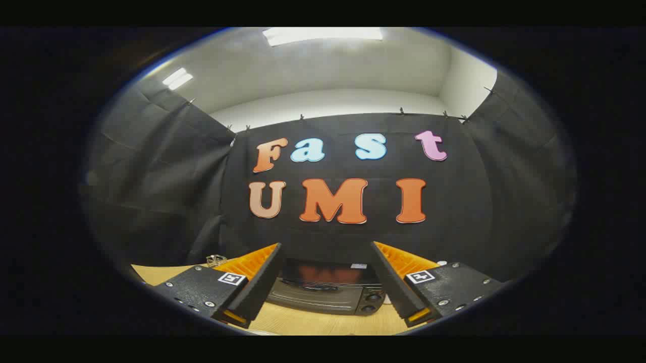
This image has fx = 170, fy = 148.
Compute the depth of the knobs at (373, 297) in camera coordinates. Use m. Roughly 0.276 m from the viewpoint.
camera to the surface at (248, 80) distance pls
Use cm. It's 171.0 cm away.
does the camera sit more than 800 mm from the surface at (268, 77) yes
